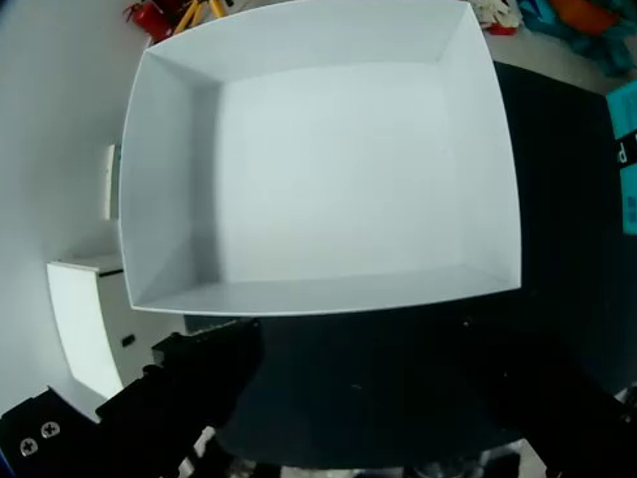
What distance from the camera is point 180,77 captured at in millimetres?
309

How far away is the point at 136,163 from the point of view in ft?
0.824

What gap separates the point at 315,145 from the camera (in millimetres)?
341

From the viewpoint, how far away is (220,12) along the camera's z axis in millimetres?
609

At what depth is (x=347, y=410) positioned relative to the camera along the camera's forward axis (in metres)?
0.358

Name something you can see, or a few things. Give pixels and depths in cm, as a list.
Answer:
- white box (168, 168): 31.5 cm

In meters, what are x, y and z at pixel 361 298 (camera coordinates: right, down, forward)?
(0.037, 0.053, 0.237)

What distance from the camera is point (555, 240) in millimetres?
300

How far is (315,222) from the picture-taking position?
34.7cm

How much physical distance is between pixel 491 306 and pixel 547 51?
5.524 ft

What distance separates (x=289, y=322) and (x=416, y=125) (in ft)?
1.019

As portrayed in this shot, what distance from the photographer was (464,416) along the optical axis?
33.3 centimetres

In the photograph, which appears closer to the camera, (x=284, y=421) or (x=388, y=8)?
(x=388, y=8)

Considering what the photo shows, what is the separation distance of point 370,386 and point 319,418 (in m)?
0.103

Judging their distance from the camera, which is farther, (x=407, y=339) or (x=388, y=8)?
(x=407, y=339)

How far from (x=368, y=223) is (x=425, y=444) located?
388mm

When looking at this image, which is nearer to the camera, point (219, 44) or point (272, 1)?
point (219, 44)

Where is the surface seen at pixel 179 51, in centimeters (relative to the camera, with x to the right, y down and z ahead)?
(-18.2, -22.2, 24.8)
